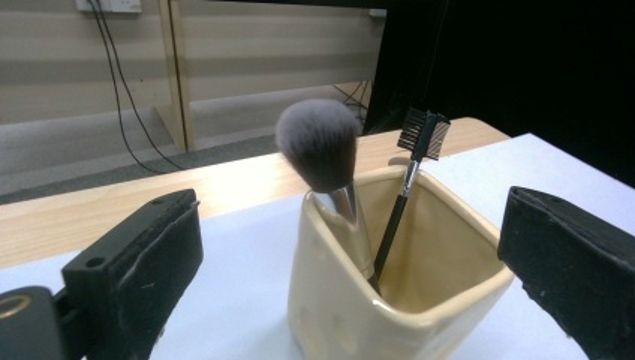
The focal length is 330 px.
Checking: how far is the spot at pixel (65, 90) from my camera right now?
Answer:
1057 mm
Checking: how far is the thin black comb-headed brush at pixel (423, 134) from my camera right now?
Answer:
175 mm
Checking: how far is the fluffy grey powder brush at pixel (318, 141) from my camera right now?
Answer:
126 mm
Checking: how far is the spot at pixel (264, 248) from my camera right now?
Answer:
261 mm
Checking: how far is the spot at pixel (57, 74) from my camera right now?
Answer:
1024 mm
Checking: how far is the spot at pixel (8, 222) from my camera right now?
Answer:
271 mm
